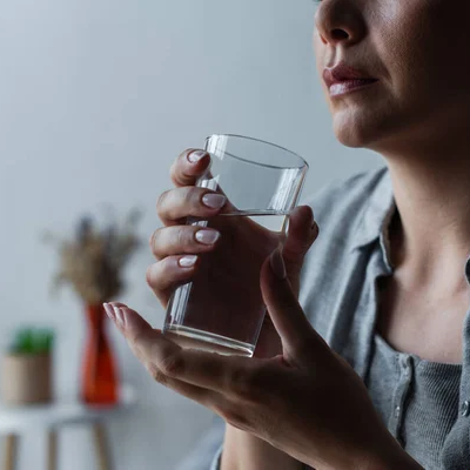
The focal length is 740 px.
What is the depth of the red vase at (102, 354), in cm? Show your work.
Opposite edges: (102, 305), (96, 405)
True size ≈ 34.4 cm
Size in the image = √((102 - 96)² + (405 - 305)²) = 100 px
Depth = focal length × true size / size in the image = 740 × 34.4 / 100 = 254.6 cm
